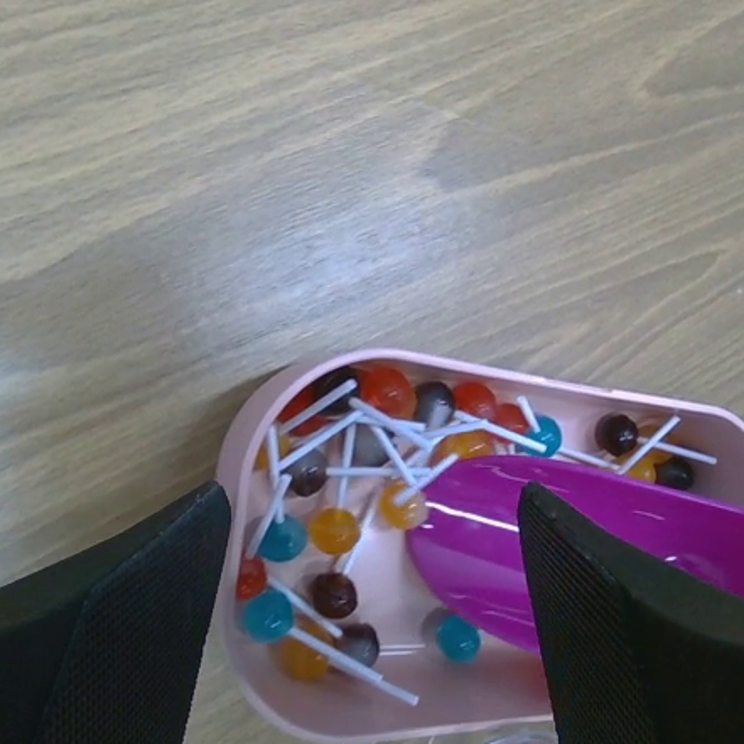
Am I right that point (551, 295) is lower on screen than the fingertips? no
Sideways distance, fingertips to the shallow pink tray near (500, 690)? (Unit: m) right 0.039 meters
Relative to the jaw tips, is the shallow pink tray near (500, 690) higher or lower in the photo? lower
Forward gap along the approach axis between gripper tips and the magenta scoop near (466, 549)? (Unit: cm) approximately 2.0 centimeters
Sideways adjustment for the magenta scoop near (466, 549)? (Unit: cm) right 2.8 centimeters
